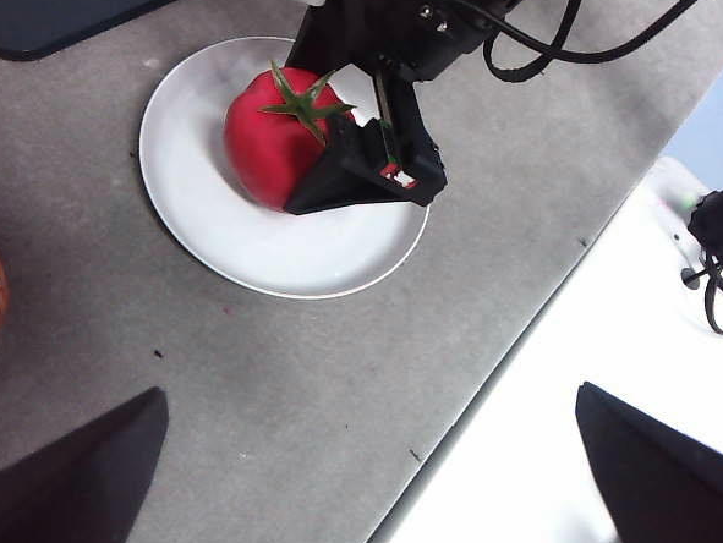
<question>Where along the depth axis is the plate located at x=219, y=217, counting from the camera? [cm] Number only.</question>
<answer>34.0</answer>
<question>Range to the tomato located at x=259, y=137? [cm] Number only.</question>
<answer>30.8</answer>
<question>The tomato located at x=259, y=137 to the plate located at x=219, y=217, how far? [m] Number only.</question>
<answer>0.060</answer>
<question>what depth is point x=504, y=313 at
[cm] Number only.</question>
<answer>39.1</answer>
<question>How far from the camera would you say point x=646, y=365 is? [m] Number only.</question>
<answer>0.418</answer>
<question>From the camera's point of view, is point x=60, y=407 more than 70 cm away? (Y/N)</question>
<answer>N</answer>
